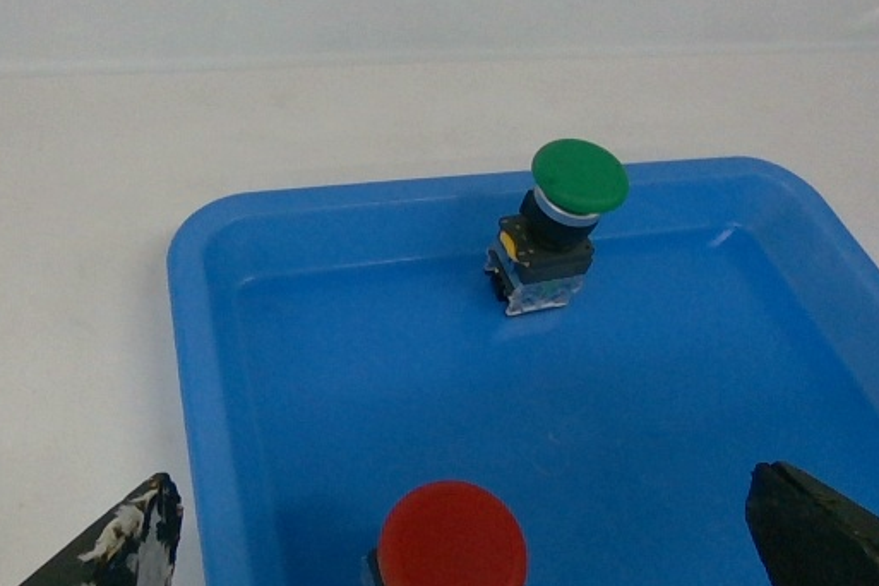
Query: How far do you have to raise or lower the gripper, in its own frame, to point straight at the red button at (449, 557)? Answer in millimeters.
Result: Move the gripper 69 millimeters down.
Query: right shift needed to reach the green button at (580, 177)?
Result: Yes.
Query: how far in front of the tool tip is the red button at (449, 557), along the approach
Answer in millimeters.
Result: Approximately 49 millimeters.
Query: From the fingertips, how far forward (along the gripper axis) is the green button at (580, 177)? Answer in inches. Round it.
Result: 7 inches or so.
